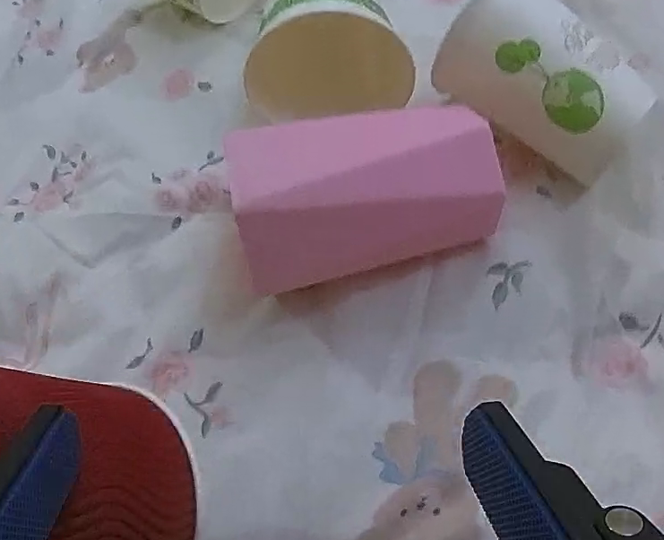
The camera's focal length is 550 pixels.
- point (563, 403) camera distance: 188 millimetres
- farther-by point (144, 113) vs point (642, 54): 54 millimetres
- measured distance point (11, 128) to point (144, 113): 105 millimetres
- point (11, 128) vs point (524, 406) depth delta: 116 millimetres
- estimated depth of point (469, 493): 178 millimetres
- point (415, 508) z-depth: 179 millimetres
